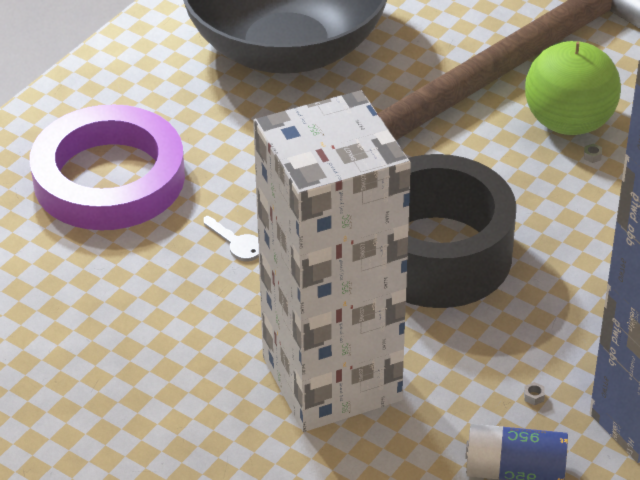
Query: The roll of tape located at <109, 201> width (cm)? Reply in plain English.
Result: A grasp on the roll of tape located at <109, 201> requires a jaw opening of about 11 centimetres.
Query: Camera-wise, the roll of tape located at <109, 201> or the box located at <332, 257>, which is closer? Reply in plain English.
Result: Between the roll of tape located at <109, 201> and the box located at <332, 257>, the one closer to the camera is the box.
